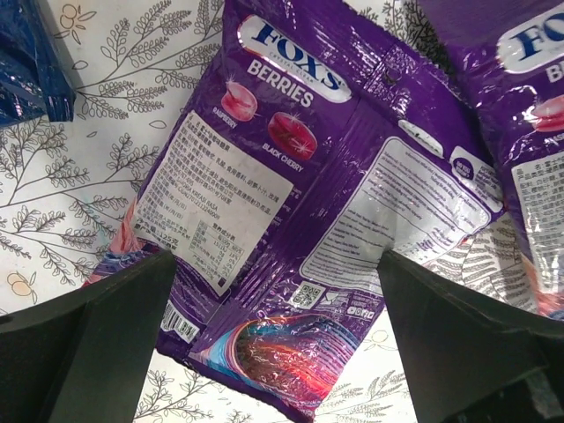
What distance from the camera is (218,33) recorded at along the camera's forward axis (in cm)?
13.1

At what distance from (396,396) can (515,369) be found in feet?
0.49

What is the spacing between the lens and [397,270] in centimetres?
13.0

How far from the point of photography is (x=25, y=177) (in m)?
0.15

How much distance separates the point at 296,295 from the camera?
137 millimetres

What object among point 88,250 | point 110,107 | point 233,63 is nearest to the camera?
point 233,63

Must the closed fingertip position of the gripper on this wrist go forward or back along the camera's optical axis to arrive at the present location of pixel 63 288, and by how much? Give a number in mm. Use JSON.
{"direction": "forward", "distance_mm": 22}

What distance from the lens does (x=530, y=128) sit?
115mm

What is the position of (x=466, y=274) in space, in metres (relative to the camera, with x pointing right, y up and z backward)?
(0.089, -0.028, -0.166)

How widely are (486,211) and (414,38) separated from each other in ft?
0.24

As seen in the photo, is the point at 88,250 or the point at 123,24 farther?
the point at 88,250

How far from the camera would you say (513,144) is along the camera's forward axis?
0.386 ft

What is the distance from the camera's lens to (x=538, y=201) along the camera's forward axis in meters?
0.12

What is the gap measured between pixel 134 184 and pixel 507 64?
0.15m

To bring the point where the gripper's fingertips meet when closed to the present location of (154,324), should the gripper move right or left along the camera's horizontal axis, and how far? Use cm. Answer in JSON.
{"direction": "left", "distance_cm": 4.5}

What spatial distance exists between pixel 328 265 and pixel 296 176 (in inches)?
1.48

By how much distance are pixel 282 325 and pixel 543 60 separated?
132mm

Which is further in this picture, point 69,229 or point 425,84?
point 69,229

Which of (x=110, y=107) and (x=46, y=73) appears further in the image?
(x=110, y=107)

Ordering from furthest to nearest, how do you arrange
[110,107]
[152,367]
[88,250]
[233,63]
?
[152,367] → [88,250] → [110,107] → [233,63]

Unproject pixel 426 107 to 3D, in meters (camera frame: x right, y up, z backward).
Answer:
(0.052, 0.040, -0.124)

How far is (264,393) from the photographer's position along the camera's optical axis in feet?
0.51

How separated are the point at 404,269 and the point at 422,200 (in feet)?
0.09

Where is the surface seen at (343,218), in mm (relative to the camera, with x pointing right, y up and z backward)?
(22, -1, -128)

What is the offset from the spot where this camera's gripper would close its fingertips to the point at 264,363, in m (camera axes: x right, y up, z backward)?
(-0.005, -0.046, -0.001)

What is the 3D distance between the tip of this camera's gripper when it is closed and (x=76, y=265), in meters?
0.10

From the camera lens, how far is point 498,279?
167mm
